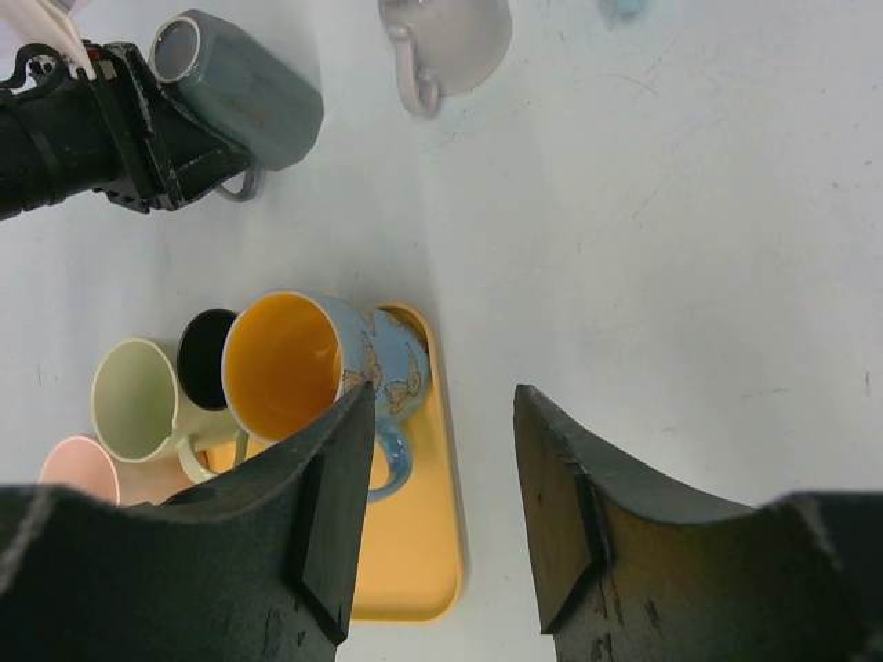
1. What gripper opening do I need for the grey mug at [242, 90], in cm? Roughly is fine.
7 cm
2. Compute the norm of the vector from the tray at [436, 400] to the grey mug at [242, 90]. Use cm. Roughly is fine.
26 cm
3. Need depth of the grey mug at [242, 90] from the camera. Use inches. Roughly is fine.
15 in
